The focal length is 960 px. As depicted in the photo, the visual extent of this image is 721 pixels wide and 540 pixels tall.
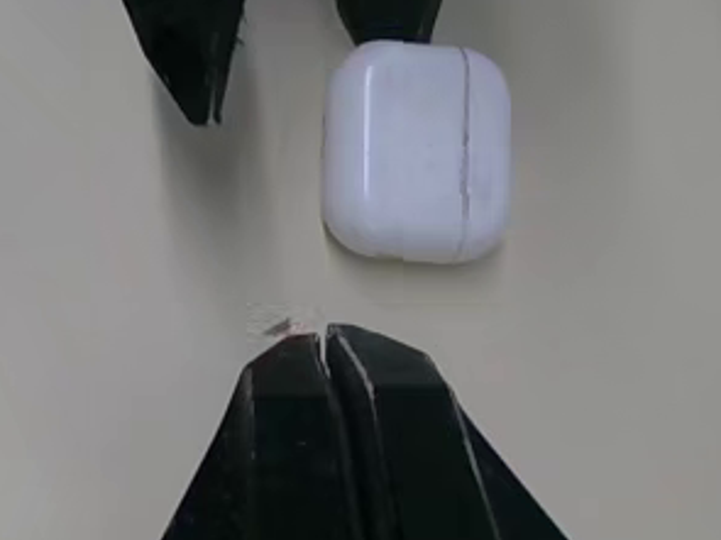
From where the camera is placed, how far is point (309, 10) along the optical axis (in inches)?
10.19

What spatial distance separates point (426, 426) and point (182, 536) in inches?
0.79

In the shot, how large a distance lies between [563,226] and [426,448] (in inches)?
7.76

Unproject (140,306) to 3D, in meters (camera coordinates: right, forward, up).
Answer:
(-0.053, 0.225, -0.009)

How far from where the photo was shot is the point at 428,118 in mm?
238

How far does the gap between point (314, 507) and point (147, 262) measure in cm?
17.0

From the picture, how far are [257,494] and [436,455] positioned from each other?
14mm

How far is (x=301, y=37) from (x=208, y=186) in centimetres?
5.0

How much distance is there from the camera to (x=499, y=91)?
0.248 m

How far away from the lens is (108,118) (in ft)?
0.770

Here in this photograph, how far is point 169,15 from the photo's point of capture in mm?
183

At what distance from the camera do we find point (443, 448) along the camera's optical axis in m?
0.072

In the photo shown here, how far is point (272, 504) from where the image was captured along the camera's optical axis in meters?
0.066

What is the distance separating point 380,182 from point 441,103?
0.086ft

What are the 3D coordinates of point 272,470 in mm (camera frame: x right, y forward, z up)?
(-6, 68, -14)

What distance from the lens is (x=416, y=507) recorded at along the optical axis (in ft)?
0.218

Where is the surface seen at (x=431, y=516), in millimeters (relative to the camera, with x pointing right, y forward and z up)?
(5, 66, -17)

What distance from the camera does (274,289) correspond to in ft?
0.772
